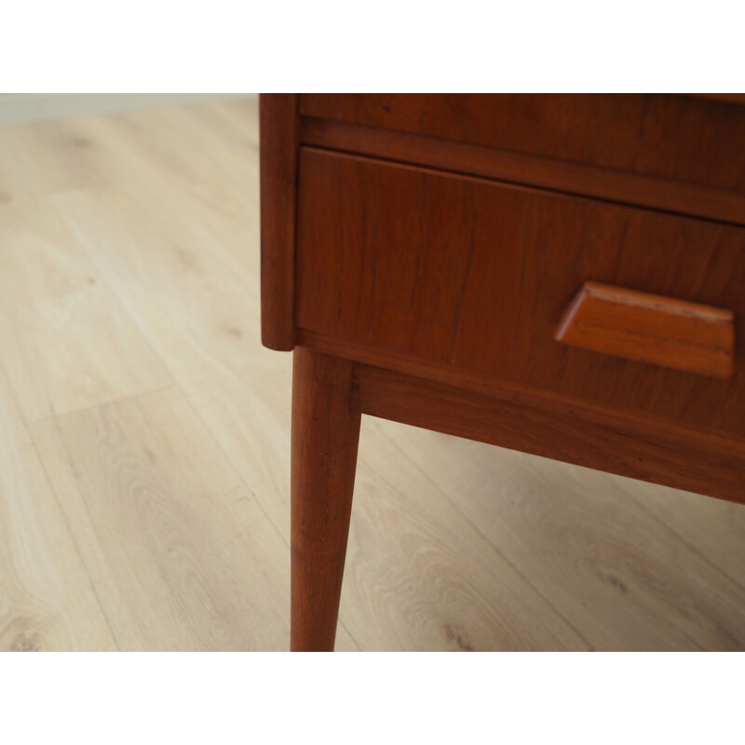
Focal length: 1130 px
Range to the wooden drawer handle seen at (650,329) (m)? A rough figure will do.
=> 0.64 metres.
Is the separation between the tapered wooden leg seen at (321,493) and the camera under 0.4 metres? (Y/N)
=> N.
